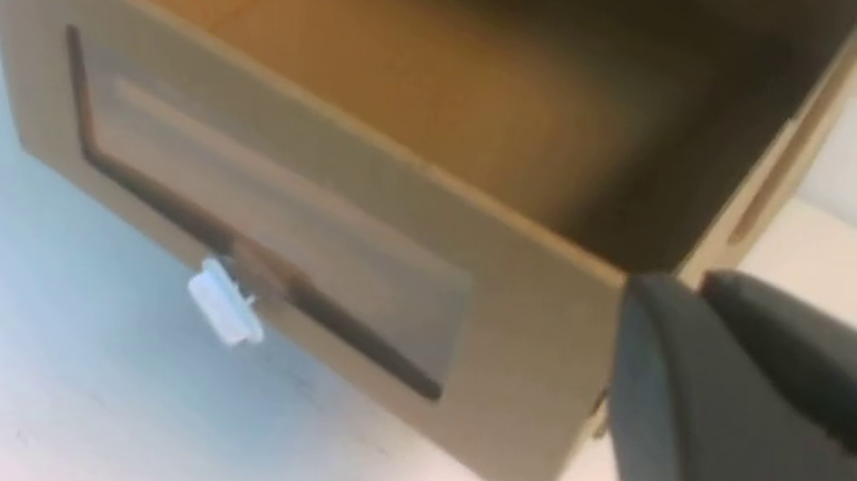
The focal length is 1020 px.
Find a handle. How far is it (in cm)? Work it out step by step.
Location: (226, 307)
Edges: (202, 267), (252, 343)
Size in the image = sqrt((252 - 202)^2 + (343 - 267)^2) = 91 px
True size ≈ 3.6 cm
Distance = focal length * true size / size in the image = 1020 * 3.6 / 91 = 40.4 cm
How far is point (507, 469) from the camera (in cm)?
35.5
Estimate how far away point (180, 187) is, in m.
0.41
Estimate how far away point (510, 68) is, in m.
0.54
